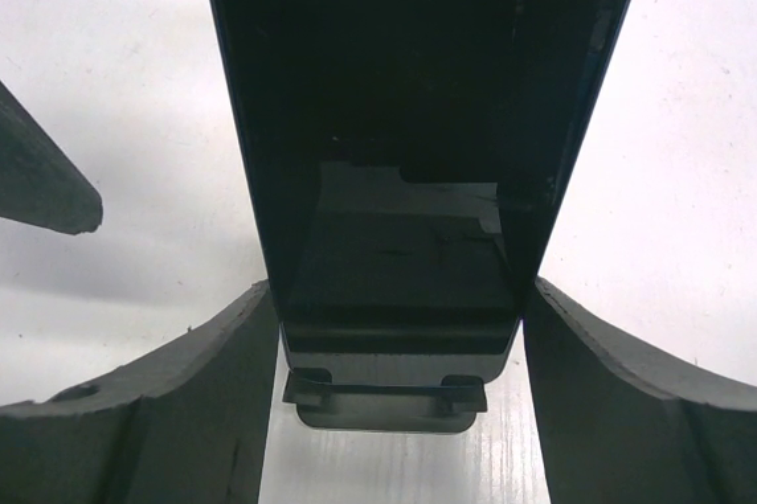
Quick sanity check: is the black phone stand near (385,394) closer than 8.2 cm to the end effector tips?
yes
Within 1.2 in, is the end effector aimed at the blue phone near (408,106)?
no
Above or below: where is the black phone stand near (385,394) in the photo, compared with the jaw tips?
below
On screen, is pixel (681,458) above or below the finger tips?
below
